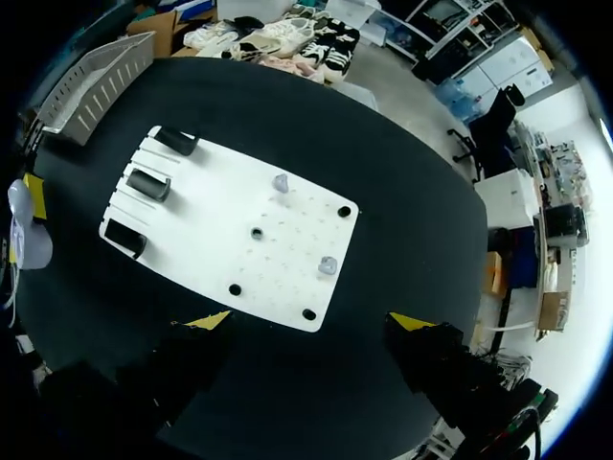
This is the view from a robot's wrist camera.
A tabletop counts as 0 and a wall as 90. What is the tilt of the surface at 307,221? approx. 0°
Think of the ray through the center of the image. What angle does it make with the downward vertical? approx. 18°
